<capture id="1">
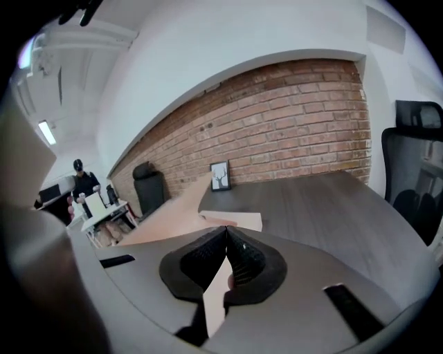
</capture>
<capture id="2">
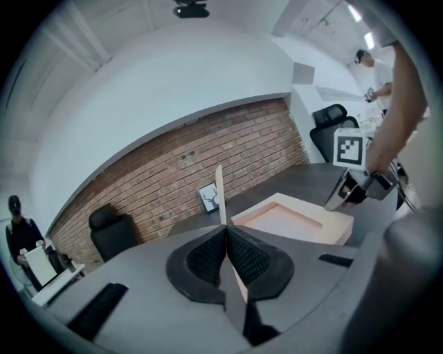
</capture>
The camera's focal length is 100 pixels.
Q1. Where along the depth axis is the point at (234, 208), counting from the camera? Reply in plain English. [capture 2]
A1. Looks like 60.5 centimeters.

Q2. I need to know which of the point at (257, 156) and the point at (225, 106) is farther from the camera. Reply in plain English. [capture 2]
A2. The point at (257, 156) sits farther back.

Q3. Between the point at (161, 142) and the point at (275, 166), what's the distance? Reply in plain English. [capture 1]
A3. It's about 101.9 centimeters.

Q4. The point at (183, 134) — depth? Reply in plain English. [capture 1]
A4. 77.9 centimeters from the camera.

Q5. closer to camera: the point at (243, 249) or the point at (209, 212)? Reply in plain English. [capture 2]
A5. Looks like the point at (243, 249).

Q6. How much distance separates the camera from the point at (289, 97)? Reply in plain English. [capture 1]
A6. Estimated at 43.9 centimeters.

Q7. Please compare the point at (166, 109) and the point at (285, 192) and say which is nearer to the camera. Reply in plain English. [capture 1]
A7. The point at (285, 192) is closer to the camera.

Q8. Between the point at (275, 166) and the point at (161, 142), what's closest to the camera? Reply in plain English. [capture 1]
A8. I'd say the point at (275, 166).

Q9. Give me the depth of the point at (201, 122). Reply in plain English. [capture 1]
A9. I'd say 68.7 centimeters.

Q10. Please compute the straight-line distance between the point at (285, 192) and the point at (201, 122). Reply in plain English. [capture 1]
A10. Looks like 69.1 centimeters.

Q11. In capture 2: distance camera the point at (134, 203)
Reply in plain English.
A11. I'd say 69.3 centimeters.

